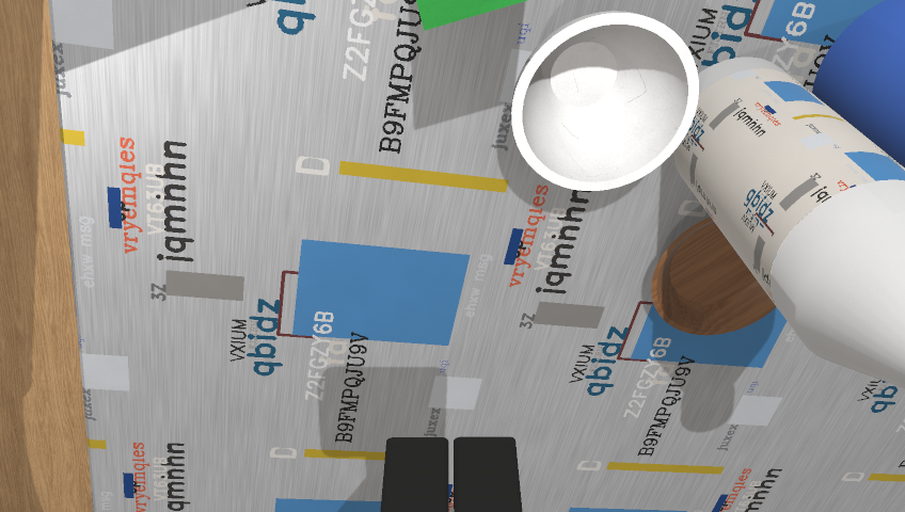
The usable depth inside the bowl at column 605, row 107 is 4 cm.
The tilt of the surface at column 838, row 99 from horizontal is 89°.
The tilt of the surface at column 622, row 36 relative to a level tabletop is 56°.
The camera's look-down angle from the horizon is 55°.
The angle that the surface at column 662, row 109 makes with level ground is 65°.
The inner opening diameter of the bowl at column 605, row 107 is 7 cm.
